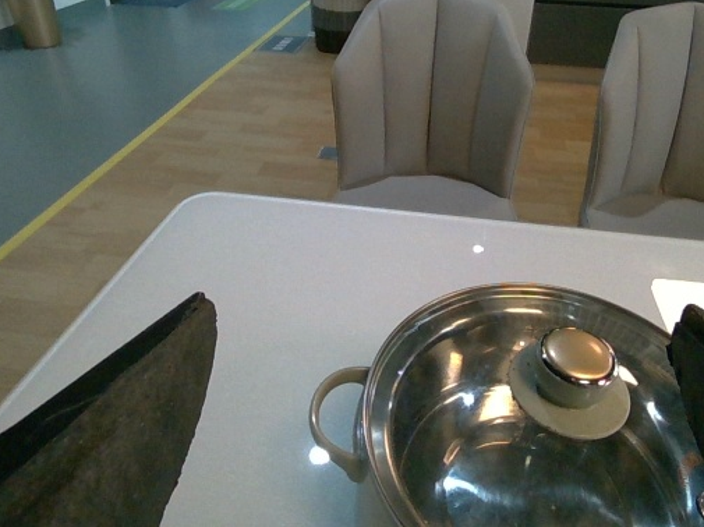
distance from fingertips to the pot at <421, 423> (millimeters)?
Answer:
Something like 337 mm.
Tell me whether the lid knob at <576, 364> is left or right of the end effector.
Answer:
I'd say right.
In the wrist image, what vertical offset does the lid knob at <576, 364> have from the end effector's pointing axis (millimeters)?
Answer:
It's 168 mm down.
